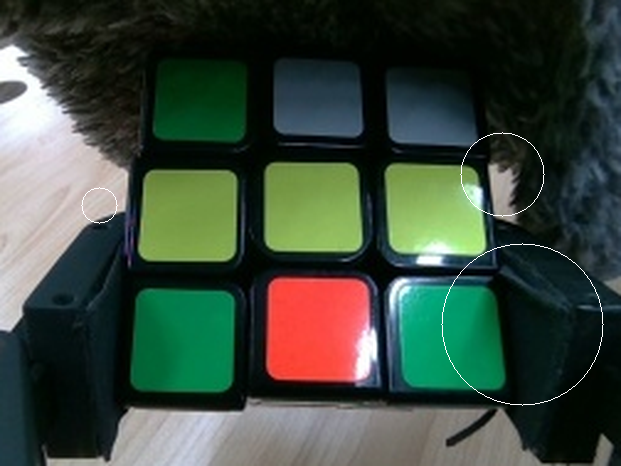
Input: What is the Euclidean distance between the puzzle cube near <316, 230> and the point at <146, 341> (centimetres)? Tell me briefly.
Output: About 3.1 centimetres.
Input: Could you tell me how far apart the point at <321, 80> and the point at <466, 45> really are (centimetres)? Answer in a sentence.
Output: It's about 2.5 centimetres.
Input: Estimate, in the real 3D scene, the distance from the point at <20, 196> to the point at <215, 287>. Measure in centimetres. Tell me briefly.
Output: Looks like 27.3 centimetres.
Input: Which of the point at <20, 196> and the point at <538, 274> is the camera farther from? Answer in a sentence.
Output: The point at <20, 196>, it's more distant.
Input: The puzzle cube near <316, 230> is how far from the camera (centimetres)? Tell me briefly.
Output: About 8.6 centimetres.
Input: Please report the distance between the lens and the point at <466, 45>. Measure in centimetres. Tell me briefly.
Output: Looks like 9.5 centimetres.
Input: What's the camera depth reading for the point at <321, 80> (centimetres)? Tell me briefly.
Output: About 9.2 centimetres.
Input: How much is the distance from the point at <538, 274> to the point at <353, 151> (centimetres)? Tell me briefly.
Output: About 3.4 centimetres, straight-line.
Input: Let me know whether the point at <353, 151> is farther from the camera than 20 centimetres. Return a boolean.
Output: False
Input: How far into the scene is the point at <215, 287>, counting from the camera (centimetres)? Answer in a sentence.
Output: It's roughly 8.1 centimetres from the lens.
